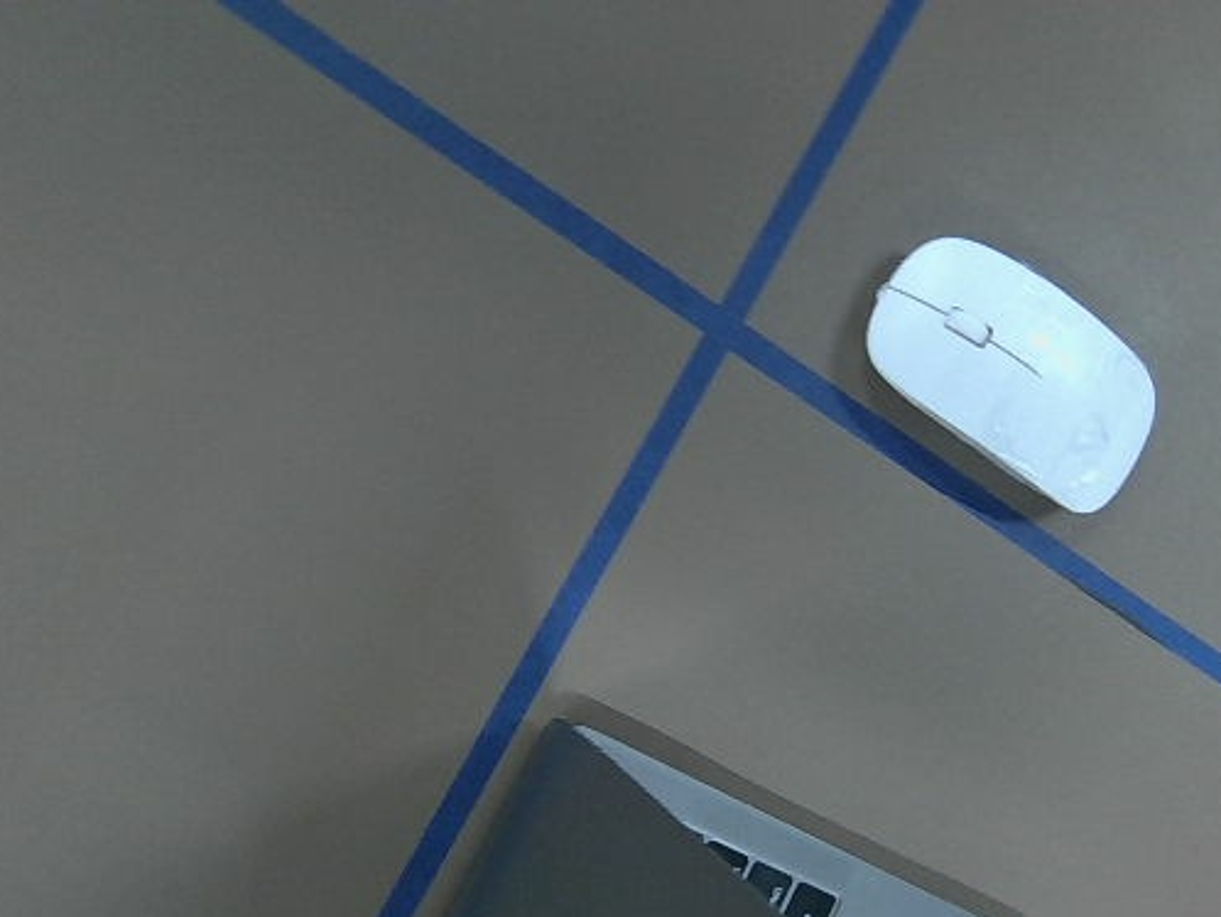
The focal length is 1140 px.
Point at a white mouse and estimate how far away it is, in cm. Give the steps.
Pixel: (986, 344)
Opposite edges: (965, 436), (1066, 294)
Apparent size = sqrt((1066 - 965)^2 + (436 - 294)^2) = 174 px
True size ≈ 5.8 cm
Depth = focal length * true size / apparent size = 1140 * 5.8 / 174 = 38.0 cm
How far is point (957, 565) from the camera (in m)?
0.40
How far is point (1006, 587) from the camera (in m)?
0.40
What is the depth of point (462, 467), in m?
0.35
